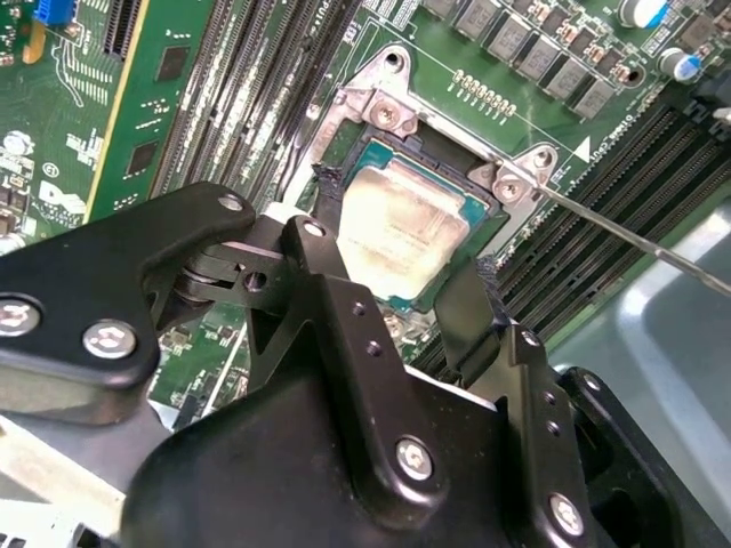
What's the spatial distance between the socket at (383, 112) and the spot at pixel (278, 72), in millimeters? Around 32 millimeters, point to point.
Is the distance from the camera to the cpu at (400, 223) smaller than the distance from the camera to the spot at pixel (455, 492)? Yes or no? no
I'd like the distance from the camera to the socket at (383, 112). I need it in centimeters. I'd estimate 13.3 centimeters.
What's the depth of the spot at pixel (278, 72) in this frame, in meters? That's 0.130 meters.
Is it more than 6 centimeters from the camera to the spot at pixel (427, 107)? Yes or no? yes
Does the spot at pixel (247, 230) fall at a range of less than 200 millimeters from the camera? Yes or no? yes
